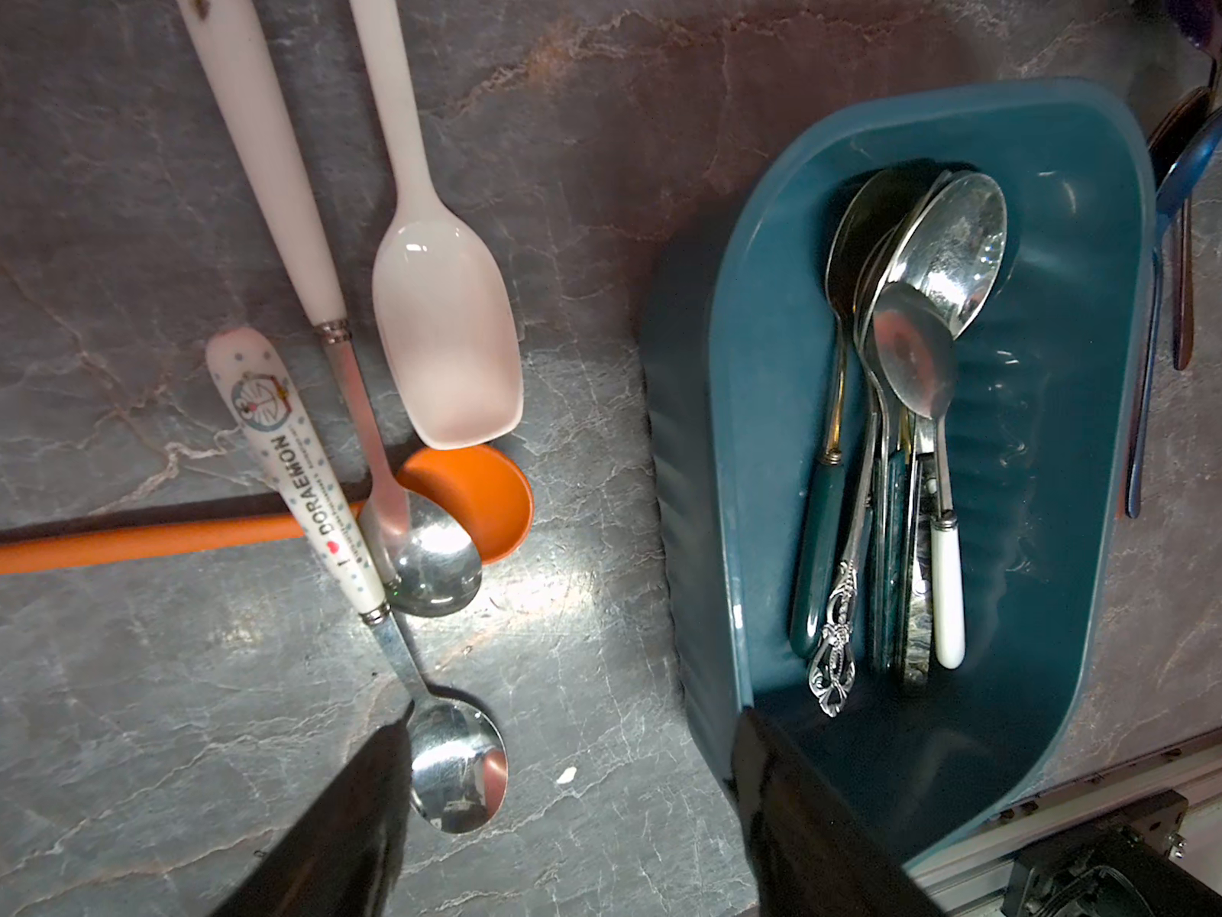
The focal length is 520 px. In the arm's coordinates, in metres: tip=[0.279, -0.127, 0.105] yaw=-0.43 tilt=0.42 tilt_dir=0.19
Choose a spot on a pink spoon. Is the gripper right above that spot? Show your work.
Pink spoon: pixel (441, 334)
Where the gripper would land: (493, 564)
Error right in the image ~ -0.013 m
Error up in the image ~ 0.069 m
Image right, in the arm's axes = (cos(yaw), sin(yaw)) = (cos(-0.43), sin(-0.43)) = (0.909, -0.417)
Image up, in the arm's axes = (-sin(yaw), cos(yaw)) = (0.417, 0.909)
Move = error right * image right + error up * image up = -0.013 * (0.909, -0.417) + 0.069 * (0.417, 0.909) = (0.017, 0.068) m
Goal = tip + move = (0.279, -0.127) + (0.017, 0.068) = (0.296, -0.059) m
Length of the move = sqrt(0.017**2 + 0.068**2) = 0.070 m
Lined up (within 0.02 m)? 0.070 >= 0.02, so no
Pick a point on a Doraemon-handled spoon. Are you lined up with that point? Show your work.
Doraemon-handled spoon: pixel (308, 475)
Where the gripper would land: (493, 564)
Error right in the image ~ -0.050 m
Error up in the image ~ 0.035 m
Image right, in the arm's axes = (cos(yaw), sin(yaw)) = (cos(-0.43), sin(-0.43)) = (0.909, -0.417)
Image up, in the arm's axes = (-sin(yaw), cos(yaw)) = (0.417, 0.909)
Move = error right * image right + error up * image up = -0.050 * (0.909, -0.417) + 0.035 * (0.417, 0.909) = (-0.031, 0.053) m
Goal = tip + move = (0.279, -0.127) + (-0.031, 0.053) = (0.248, -0.074) m
Length of the move = sqrt((-0.031)**2 + 0.053**2) = 0.061 m
Lined up (within 0.02 m)? 0.061 >= 0.02, so no
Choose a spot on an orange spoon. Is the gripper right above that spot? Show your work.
Orange spoon: pixel (468, 490)
Where the gripper would land: (493, 564)
Error right in the image ~ -0.008 m
Error up in the image ~ 0.024 m
Image right, in the arm's axes = (cos(yaw), sin(yaw)) = (cos(-0.43), sin(-0.43)) = (0.909, -0.417)
Image up, in the arm's axes = (-sin(yaw), cos(yaw)) = (0.417, 0.909)
Move = error right * image right + error up * image up = -0.008 * (0.909, -0.417) + 0.024 * (0.417, 0.909) = (0.003, 0.025) m
Goal = tip + move = (0.279, -0.127) + (0.003, 0.025) = (0.282, -0.102) m
Length of the move = sqrt(0.003**2 + 0.025**2) = 0.025 m
Lined up (within 0.02 m)? 0.025 >= 0.02, so no
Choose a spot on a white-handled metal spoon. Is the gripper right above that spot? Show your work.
White-handled metal spoon: pixel (357, 399)
Where the gripper would land: (493, 564)
Error right in the image ~ -0.037 m
Error up in the image ~ 0.052 m
Image right, in the arm's axes = (cos(yaw), sin(yaw)) = (cos(-0.43), sin(-0.43)) = (0.909, -0.417)
Image up, in the arm's axes = (-sin(yaw), cos(yaw)) = (0.417, 0.909)
Move = error right * image right + error up * image up = -0.037 * (0.909, -0.417) + 0.052 * (0.417, 0.909) = (-0.012, 0.063) m
Goal = tip + move = (0.279, -0.127) + (-0.012, 0.063) = (0.267, -0.064) m
Length of the move = sqrt((-0.012)**2 + 0.063**2) = 0.064 m
Lined up (within 0.02 m)? 0.064 >= 0.02, so no
